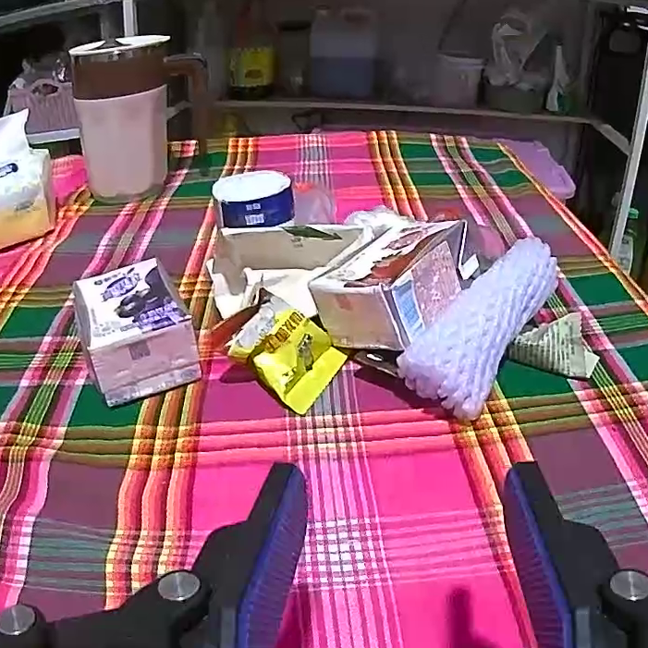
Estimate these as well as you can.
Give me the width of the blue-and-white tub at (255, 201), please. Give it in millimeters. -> 44 millimeters.
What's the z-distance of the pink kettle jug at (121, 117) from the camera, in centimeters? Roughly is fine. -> 39 centimeters.
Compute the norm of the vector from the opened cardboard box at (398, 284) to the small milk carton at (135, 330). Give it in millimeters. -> 120 millimeters.
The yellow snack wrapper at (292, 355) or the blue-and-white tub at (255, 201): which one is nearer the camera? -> The yellow snack wrapper.
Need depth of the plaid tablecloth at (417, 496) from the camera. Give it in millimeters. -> 215 millimeters.
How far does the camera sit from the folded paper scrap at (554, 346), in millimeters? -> 280 millimeters.
